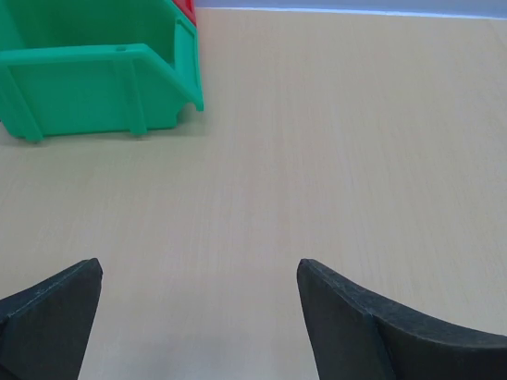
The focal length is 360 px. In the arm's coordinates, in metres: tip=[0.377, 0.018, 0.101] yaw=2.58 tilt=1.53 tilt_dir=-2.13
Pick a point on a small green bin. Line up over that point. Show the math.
Small green bin: pixel (61, 67)
Where the gripper would land: (207, 338)
Error right in the picture ≈ -0.107 m
Error up in the picture ≈ 0.177 m
Picture right, in the arm's axes = (cos(yaw), sin(yaw)) = (cos(2.58), sin(2.58)) = (-0.846, 0.533)
Picture up, in the arm's axes = (-sin(yaw), cos(yaw)) = (-0.533, -0.846)
Move = error right * picture right + error up * picture up = -0.107 * (-0.846, 0.533) + 0.177 * (-0.533, -0.846) = (-0.004, -0.207) m
Target = tip + move = (0.377, 0.018) + (-0.004, -0.207) = (0.373, -0.189) m
Length of the move = sqrt((-0.004)^2 + (-0.207)^2) = 0.207 m
Lined up to begin with (within 0.02 m)? 0.207 >= 0.02, so no
